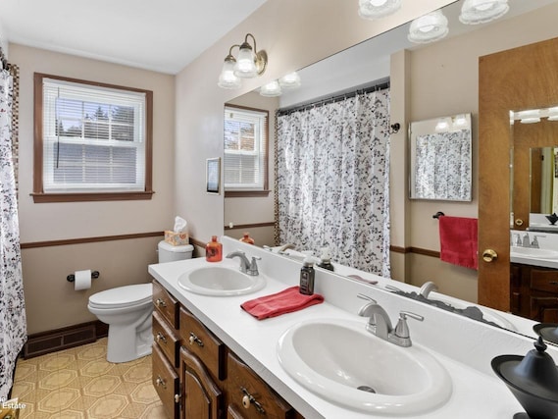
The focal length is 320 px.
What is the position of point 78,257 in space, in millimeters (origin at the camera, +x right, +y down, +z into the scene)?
(-1729, 415, 2750)

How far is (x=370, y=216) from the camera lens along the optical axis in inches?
56.8

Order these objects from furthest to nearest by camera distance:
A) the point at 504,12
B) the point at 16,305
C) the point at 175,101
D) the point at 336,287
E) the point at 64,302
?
1. the point at 175,101
2. the point at 64,302
3. the point at 16,305
4. the point at 336,287
5. the point at 504,12

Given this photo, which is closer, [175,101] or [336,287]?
[336,287]

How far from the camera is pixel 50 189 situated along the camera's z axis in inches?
103

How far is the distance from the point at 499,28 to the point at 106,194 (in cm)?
290

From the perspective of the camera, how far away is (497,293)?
1.05 m

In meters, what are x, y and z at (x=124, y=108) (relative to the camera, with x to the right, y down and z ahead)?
(-1.42, -0.93, 2.93)

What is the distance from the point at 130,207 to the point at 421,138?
262cm

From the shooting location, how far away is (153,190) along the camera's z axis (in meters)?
3.11

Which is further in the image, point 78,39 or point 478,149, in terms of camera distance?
point 78,39

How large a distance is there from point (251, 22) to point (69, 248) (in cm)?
231

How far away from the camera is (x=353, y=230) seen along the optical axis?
59.8 inches

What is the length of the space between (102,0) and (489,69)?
2.07 m

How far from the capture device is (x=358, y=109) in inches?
57.8

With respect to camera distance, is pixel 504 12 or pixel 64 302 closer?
pixel 504 12

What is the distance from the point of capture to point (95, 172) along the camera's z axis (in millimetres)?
2813

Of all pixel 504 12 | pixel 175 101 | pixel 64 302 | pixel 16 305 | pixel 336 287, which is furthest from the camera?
pixel 175 101

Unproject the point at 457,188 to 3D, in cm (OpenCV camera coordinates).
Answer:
(61, -7, 113)

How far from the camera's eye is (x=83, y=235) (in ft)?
9.08

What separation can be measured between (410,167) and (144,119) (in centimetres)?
260

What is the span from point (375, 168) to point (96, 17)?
2046 millimetres

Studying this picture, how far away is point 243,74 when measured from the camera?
189 centimetres
